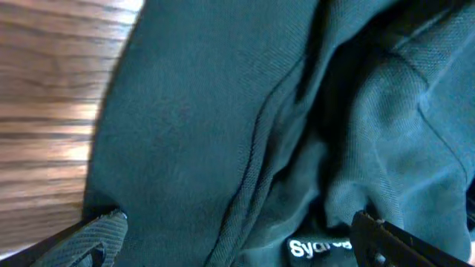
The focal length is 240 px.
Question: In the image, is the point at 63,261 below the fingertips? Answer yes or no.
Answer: Yes.

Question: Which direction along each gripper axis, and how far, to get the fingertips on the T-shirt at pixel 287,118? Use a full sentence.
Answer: Using the gripper's own axes, the move from the fingertips to the T-shirt at pixel 287,118 is 0.022m right, 0.032m up and 0.026m forward.

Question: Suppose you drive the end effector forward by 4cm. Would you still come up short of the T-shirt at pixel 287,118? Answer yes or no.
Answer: no

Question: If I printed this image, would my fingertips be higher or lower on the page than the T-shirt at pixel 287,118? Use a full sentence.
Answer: The fingertips are lower in the image.

